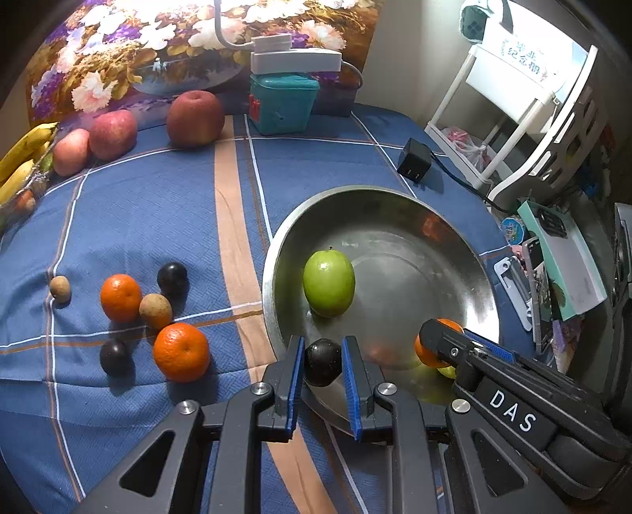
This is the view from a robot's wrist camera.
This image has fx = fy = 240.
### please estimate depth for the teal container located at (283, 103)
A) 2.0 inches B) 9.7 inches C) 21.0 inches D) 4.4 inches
B

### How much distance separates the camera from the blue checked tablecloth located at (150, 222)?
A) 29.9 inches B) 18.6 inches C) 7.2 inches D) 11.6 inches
C

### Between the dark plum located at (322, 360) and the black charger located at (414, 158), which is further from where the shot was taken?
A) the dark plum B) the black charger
B

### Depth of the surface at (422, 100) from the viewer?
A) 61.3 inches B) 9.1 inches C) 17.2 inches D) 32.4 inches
C

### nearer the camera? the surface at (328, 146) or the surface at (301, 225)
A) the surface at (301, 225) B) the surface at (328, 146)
A

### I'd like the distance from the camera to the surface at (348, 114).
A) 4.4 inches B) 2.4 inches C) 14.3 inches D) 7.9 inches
C

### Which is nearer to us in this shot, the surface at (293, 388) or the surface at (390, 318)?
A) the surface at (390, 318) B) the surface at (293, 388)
B

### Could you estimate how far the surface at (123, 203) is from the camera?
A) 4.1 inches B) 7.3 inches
B

